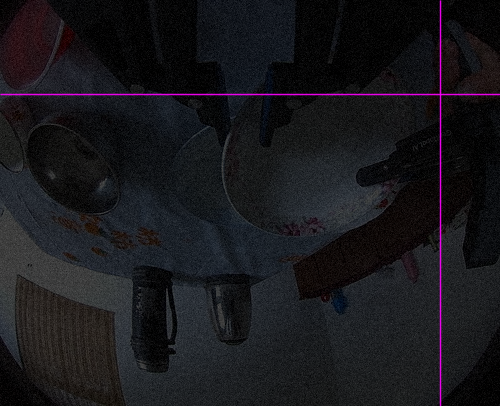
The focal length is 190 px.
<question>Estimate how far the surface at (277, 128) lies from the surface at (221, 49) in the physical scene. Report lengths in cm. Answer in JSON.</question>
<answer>{"estimate_cm": 8.2}</answer>
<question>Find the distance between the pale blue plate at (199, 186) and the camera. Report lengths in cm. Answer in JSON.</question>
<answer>{"estimate_cm": 23.0}</answer>
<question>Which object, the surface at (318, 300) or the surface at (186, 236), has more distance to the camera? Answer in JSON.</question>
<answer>{"estimate": "surface at (318, 300)"}</answer>
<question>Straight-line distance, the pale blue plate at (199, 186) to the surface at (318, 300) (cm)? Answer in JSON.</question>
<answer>{"estimate_cm": 281.5}</answer>
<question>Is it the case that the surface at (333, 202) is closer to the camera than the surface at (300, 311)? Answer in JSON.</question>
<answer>{"estimate": true}</answer>
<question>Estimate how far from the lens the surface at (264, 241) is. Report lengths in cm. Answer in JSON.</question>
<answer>{"estimate_cm": 40.4}</answer>
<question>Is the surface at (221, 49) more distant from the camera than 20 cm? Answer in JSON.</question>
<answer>{"estimate": false}</answer>
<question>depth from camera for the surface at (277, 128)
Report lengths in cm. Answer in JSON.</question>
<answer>{"estimate_cm": 13.6}</answer>
